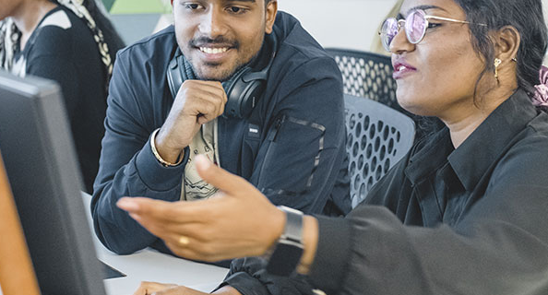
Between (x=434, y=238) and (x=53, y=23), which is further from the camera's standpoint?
(x=53, y=23)

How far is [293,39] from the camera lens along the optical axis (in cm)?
188

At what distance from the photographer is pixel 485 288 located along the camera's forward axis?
3.23 ft

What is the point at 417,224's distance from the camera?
1.47 meters

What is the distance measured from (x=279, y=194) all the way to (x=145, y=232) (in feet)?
0.89

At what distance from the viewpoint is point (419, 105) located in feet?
4.61

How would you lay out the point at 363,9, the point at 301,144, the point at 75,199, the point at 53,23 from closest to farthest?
the point at 75,199, the point at 301,144, the point at 53,23, the point at 363,9

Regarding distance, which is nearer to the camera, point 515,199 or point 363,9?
point 515,199

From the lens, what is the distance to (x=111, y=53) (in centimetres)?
287

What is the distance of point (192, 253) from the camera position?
794 mm

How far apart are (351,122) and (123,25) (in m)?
1.94

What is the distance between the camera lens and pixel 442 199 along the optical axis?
55.1 inches

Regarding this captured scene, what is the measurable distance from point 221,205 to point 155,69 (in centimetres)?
112

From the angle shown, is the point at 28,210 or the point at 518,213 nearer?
the point at 28,210

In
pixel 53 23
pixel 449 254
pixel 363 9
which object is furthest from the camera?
pixel 363 9

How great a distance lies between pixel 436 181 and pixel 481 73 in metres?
0.19

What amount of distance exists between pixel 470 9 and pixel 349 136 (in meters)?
0.80

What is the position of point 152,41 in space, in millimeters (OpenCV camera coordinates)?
(-279, -243, 1922)

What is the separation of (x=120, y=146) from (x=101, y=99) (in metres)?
0.97

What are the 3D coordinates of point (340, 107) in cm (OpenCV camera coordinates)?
(14, -9, 180)

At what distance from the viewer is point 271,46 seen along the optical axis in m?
1.87

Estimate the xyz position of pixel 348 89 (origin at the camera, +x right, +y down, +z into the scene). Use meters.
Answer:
(0.27, -0.21, 3.13)

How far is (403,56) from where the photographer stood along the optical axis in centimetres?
142
